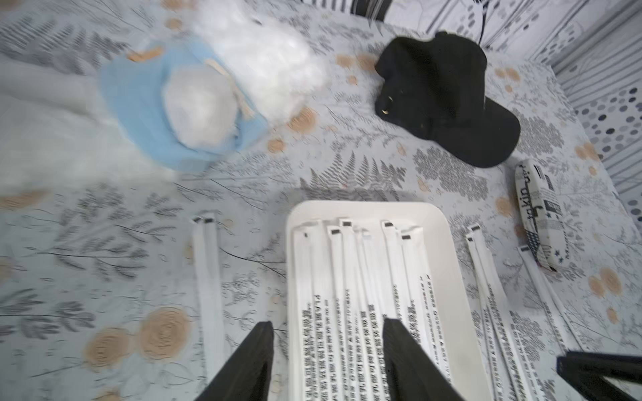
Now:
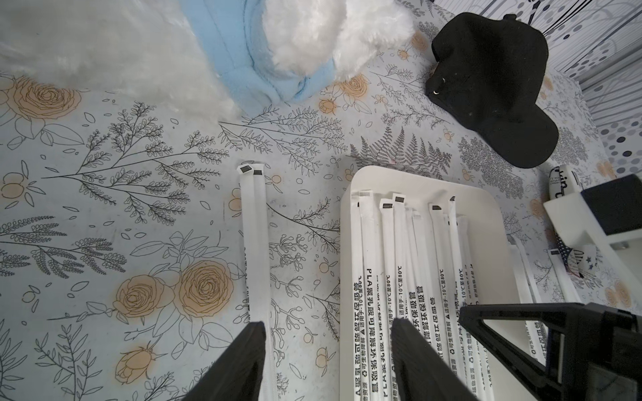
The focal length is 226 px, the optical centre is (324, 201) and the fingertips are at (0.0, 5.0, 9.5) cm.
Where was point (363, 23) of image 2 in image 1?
[277, 82]
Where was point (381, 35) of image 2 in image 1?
[295, 88]
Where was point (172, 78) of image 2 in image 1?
[106, 168]
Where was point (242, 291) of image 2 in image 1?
[197, 331]
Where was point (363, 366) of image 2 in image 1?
[314, 388]
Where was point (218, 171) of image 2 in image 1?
[173, 225]
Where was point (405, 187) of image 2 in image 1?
[347, 213]
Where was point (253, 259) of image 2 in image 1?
[205, 301]
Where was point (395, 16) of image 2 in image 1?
[305, 71]
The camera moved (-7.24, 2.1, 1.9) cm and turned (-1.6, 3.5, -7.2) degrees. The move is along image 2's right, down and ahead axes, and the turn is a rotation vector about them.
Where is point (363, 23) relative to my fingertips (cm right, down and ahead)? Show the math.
Match in image 1: (277, 82)
Lens distortion: small
Corrected for the turn = (277, 82) rotated by (1.6, -3.5, 7.2) degrees = (278, 66)
Shift in x = 278 − 363 = -85 px
Pixels from centre = 278 − 324 = -46 px
Depth = (focal length × move right − pixels from centre × move ahead) / shift = (226 × (-7.24) − (-46) × 1.9) / (-85) = (-1636.24 − (-87.4)) / (-85) = -1548.84 / (-85) = 18.2 cm
Right of the camera ≈ 3.2 cm
Down from the camera ≈ -13.4 cm
Offset = (right, down, depth) − fingertips = (3.2, -13.4, 18.2) − (0.0, 5.0, 9.5) = (3.2, -18.4, 8.7) cm
Between the fingers? no
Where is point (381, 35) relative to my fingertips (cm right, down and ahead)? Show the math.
Match in image 1: (295, 88)
Lens distortion: small
Corrected for the turn = (295, 88) rotated by (1.6, -3.5, 7.2) degrees = (296, 75)
Shift in x = 296 − 381 = -85 px
Pixels from centre = 296 − 324 = -28 px
Depth = (focal length × move right − pixels from centre × move ahead) / shift = (226 × (-7.24) − (-28) × 1.9) / (-85) = (-1636.24 − (-53.2)) / (-85) = -1583.04 / (-85) = 18.6 cm
Right of the camera ≈ 4.7 cm
Down from the camera ≈ -12.8 cm
Offset = (right, down, depth) − fingertips = (4.7, -12.8, 18.6) − (0.0, 5.0, 9.5) = (4.7, -17.8, 9.1) cm
Between the fingers? no
